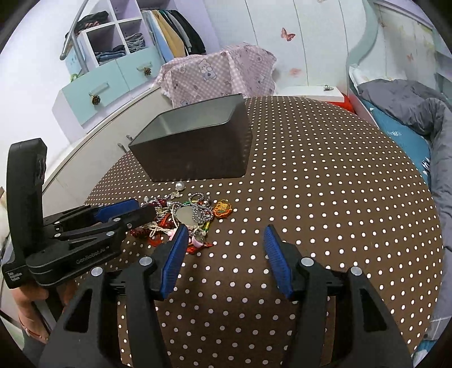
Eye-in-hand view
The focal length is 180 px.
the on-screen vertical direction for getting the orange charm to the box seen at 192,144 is up
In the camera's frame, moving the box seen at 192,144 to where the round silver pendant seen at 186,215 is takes 0.4 centimetres to the left, 7.2 centimetres down and 0.8 centimetres back.
